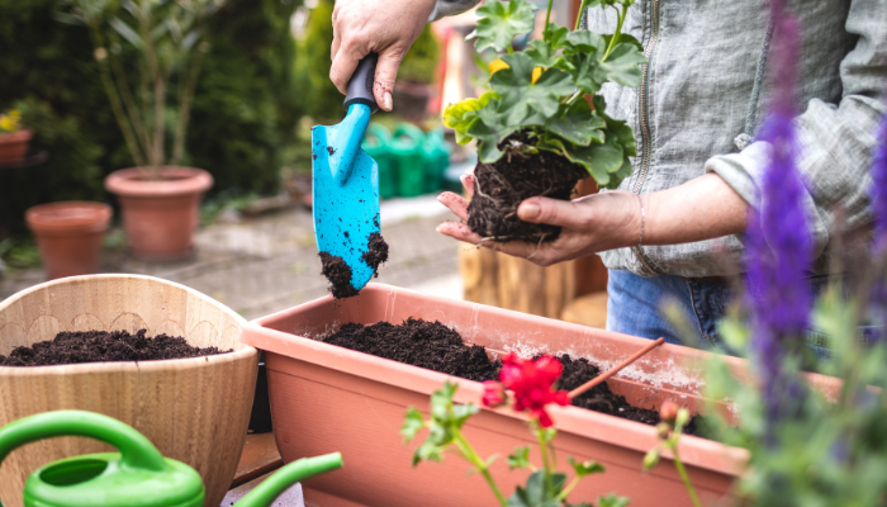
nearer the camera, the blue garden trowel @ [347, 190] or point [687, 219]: point [687, 219]
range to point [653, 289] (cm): 103.3
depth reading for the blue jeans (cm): 99.2
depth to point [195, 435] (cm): 78.3
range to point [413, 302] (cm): 101.8
